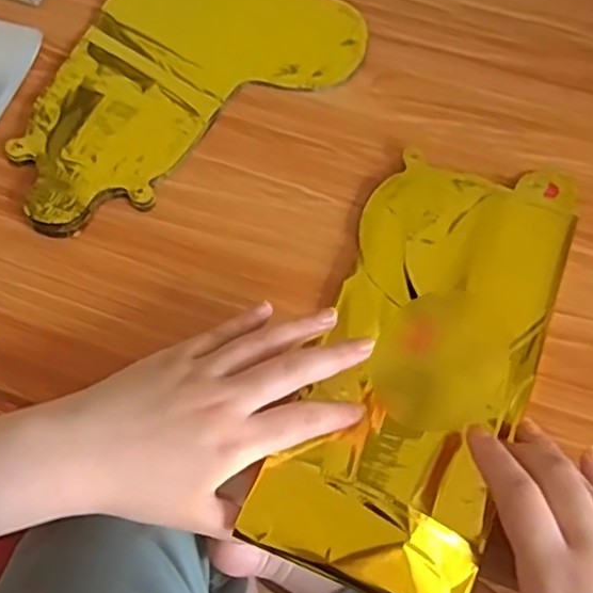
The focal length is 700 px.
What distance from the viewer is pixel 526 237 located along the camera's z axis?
445mm

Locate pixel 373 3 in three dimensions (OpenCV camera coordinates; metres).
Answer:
(0.055, -0.214, 0.554)

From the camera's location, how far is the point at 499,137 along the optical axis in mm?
496

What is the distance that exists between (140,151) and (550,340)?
0.931 feet

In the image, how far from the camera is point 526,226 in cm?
45.1

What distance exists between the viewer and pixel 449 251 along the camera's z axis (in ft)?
1.46

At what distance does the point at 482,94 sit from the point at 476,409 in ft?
0.78

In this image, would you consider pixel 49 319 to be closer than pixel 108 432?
No

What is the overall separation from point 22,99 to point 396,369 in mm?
320

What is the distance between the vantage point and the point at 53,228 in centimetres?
43.5

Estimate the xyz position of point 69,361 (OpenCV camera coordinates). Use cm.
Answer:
(-13.2, 3.8, 39.2)

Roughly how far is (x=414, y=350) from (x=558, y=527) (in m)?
0.13

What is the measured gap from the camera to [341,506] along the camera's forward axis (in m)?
0.35

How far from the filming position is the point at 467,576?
13.28 inches

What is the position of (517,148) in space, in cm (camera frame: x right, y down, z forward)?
(14.4, -9.5, 49.2)

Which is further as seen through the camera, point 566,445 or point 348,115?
point 348,115

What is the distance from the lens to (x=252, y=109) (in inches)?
19.64

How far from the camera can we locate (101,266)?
0.43 m

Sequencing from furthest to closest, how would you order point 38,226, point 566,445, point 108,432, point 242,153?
1. point 242,153
2. point 38,226
3. point 566,445
4. point 108,432

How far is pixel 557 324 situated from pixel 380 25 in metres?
0.26

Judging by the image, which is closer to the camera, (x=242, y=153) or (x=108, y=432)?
(x=108, y=432)

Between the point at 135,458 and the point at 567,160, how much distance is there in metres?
0.34

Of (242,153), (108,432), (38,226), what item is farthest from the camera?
(242,153)
